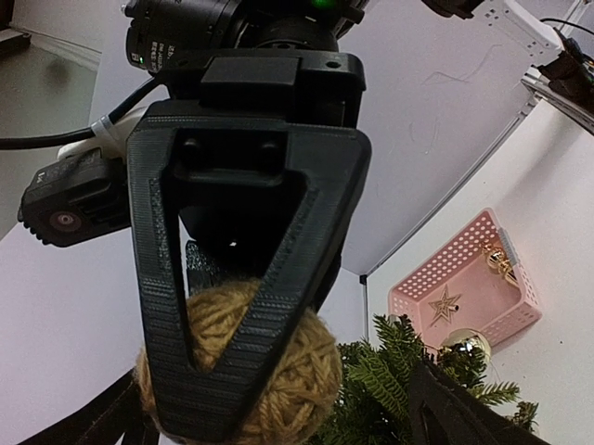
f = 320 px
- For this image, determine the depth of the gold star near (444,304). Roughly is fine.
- 58 centimetres
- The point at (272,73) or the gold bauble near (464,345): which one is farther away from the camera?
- the gold bauble near (464,345)
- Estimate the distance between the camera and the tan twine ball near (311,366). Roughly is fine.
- 7 centimetres
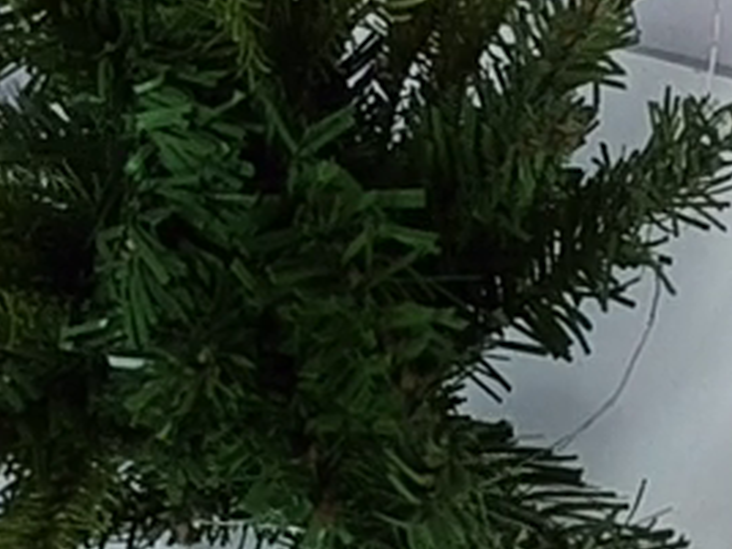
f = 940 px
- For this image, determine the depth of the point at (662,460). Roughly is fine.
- 42 centimetres
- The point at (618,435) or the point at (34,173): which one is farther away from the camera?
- the point at (618,435)
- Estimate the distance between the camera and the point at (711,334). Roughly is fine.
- 45 centimetres
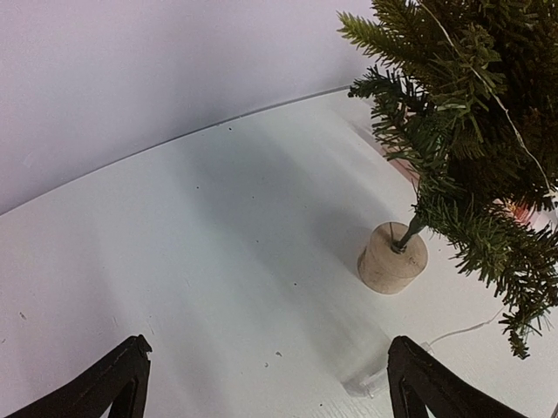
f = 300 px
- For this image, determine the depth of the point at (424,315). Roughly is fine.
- 31 centimetres
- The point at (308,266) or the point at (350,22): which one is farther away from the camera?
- the point at (308,266)
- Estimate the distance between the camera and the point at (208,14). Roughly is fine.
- 37 centimetres
